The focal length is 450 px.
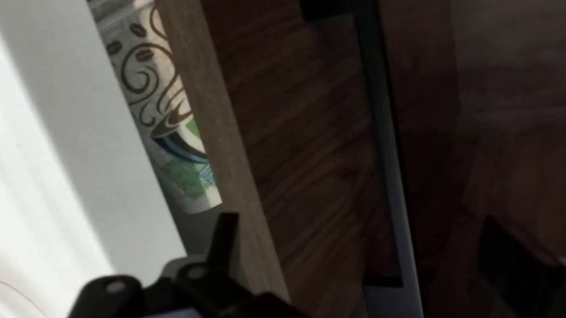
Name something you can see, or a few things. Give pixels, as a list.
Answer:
- bar handle (399,216)

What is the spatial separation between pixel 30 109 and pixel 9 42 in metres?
0.021

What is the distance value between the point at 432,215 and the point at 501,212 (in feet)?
0.283

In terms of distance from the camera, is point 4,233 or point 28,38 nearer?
point 28,38

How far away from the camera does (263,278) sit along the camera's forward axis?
19.7 centimetres

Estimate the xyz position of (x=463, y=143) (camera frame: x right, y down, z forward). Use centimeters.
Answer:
(33.1, -2.7, 83.1)

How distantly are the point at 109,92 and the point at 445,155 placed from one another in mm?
670

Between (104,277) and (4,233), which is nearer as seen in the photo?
(104,277)

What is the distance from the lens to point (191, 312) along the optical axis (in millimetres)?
108

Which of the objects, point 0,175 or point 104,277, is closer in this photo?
point 104,277

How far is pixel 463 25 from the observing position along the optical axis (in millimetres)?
869

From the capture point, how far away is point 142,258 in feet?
0.592

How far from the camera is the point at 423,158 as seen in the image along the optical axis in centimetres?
61.8

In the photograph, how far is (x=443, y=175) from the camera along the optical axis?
28.84 inches

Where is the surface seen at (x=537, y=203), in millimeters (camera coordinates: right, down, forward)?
(330, 58, 586)

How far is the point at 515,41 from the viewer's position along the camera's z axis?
33.16 inches

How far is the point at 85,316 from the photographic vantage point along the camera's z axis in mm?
95

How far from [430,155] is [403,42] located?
0.647ft
